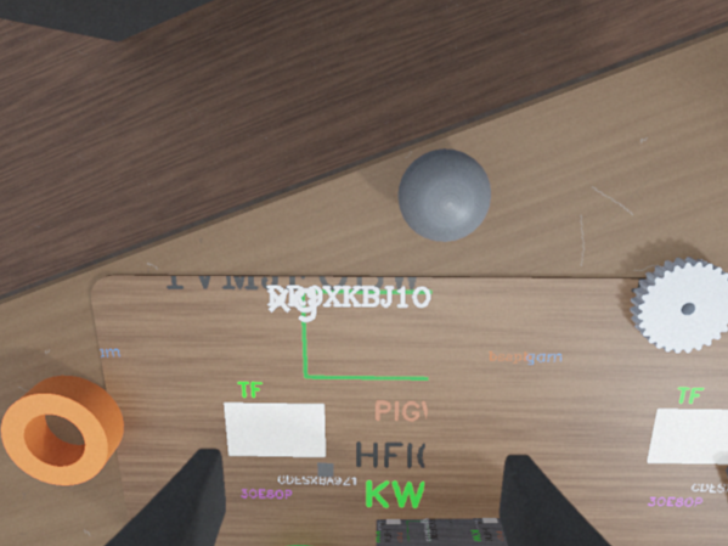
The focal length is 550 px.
Operator: In three-dimensional space, how far apart are the gear at (698, 310) and the ball at (444, 195) (inches)?
Robot: 5.6 inches
Operator: In three-dimensional space, how far apart are pixel (48, 382) and pixel (193, 145) (inches)?
Robot: 30.6 inches
Operator: In three-dimensional space, how far apart are pixel (435, 400) and pixel (359, 3) (inches)?
Robot: 31.9 inches
